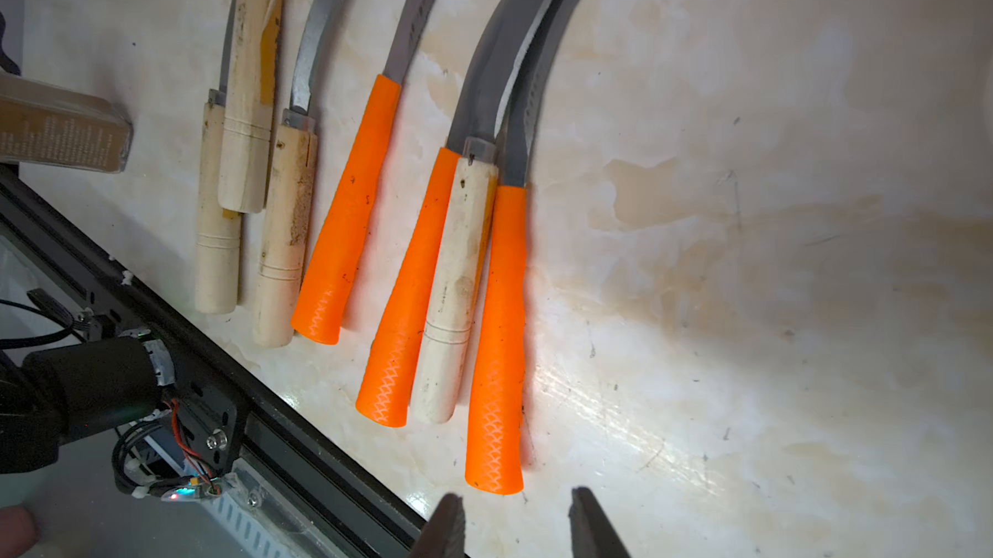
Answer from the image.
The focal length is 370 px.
Given the end orange-handled sickle located at (492, 472) and the neighbour orange handle located at (340, 241), the closer one to the gripper is the end orange-handled sickle.
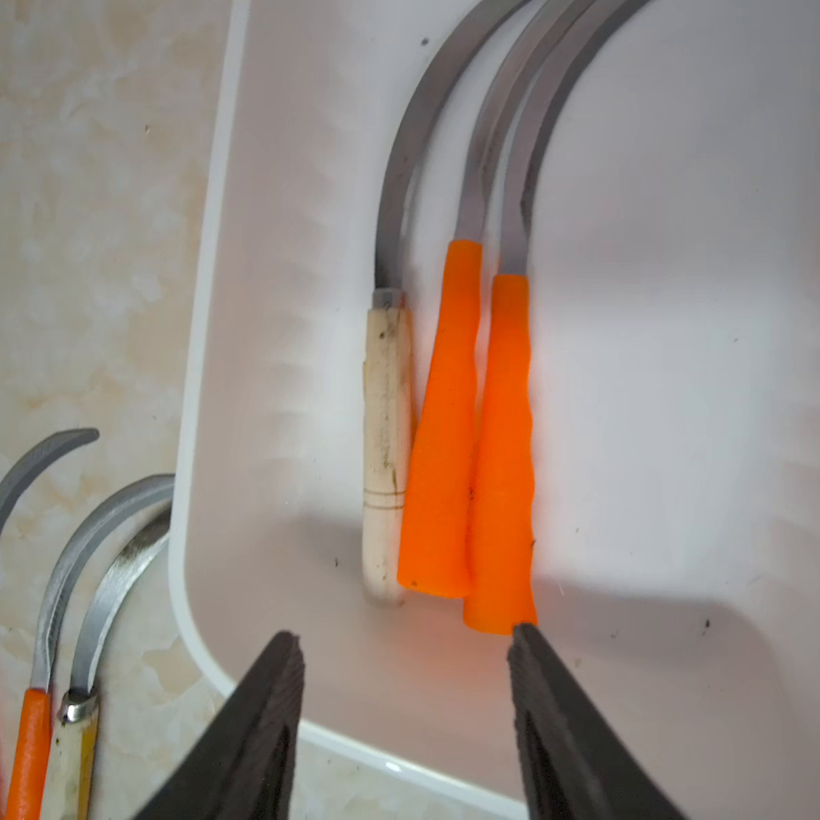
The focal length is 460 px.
Given the orange-handled sickle located at (433, 536) and the curved grey metal blade located at (69, 439), the closer one to the gripper is the orange-handled sickle.
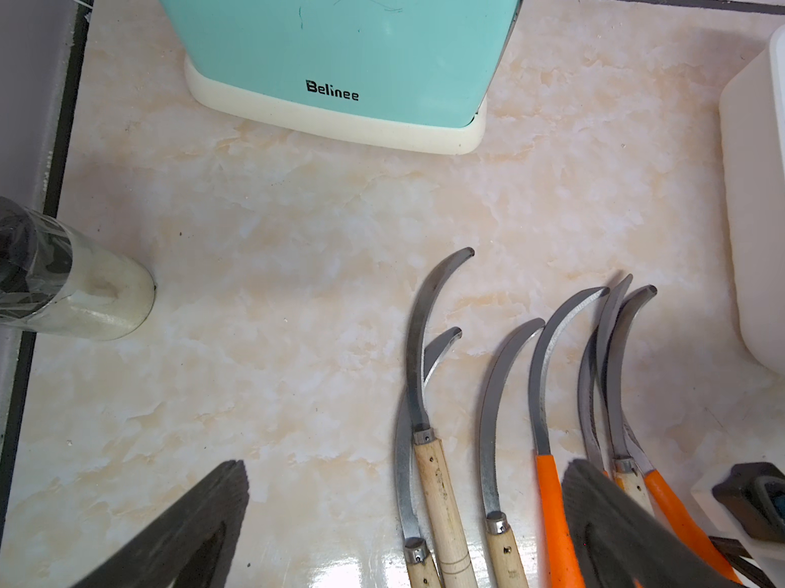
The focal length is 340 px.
Given the wooden handle located at (432, 465) and the orange handle located at (560, 564), the closer one to the gripper is the wooden handle.
